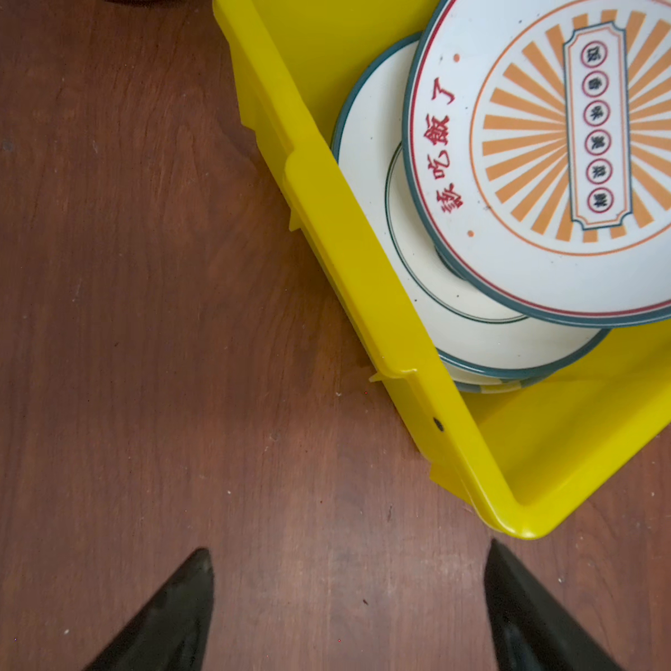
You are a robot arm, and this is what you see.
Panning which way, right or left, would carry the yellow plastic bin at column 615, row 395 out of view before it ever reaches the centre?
left
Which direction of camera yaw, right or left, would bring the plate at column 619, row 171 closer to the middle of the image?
right
